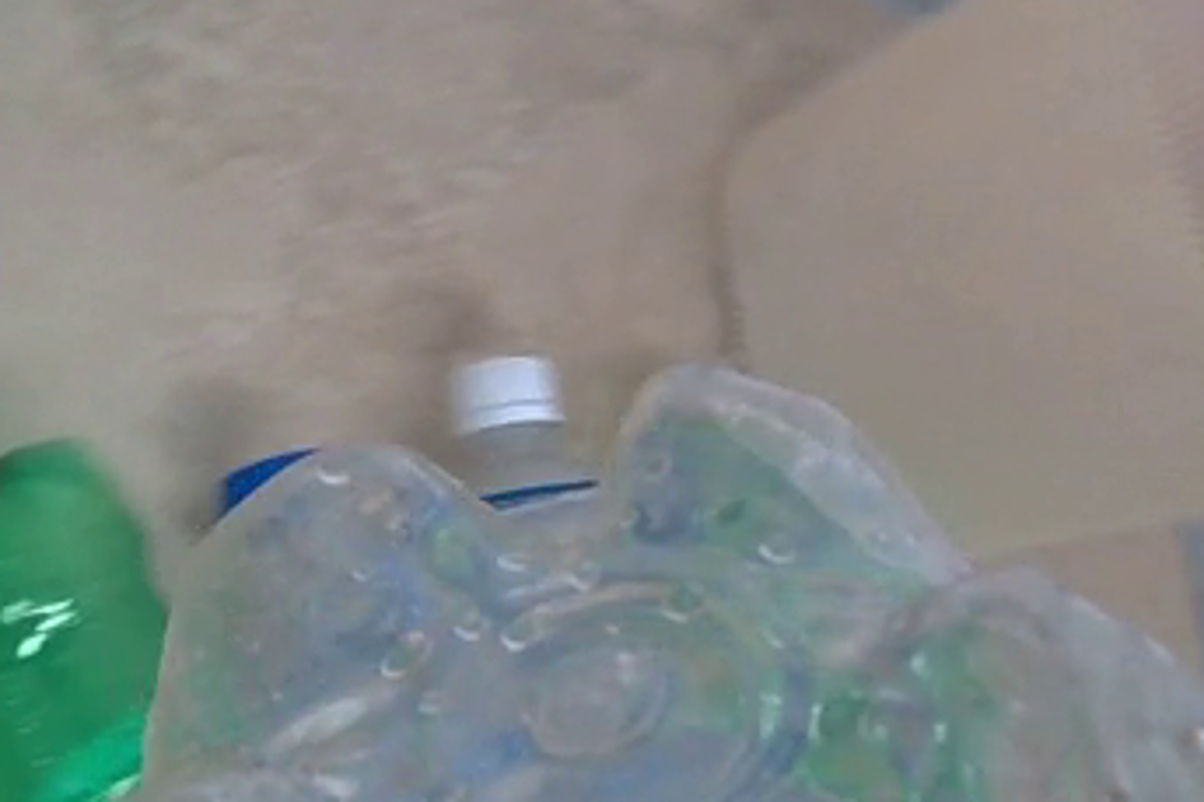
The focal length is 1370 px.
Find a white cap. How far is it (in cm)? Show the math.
Pixel: (509, 386)
Edge pixels: (448, 400), (559, 385)
Size in the image = √((559 − 448)² + (400 − 385)²) = 112 px
Real size ≈ 3.4 cm
Depth = focal length × real size / size in the image = 1370 × 3.4 / 112 = 41.6 cm
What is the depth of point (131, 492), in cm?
36.2
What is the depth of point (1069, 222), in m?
0.447
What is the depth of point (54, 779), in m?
0.278
